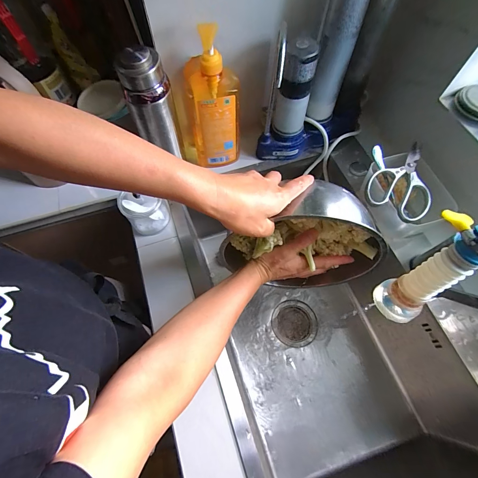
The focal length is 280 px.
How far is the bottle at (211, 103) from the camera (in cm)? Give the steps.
Edge pixels: (211, 23), (211, 167)
Physical size ≈ 26.9 cm
Size in pixels = 167 - 23 = 144 px
Distance = focal length × physical size / size in pixels = 280 × 26.9 / 144 = 52.3 cm
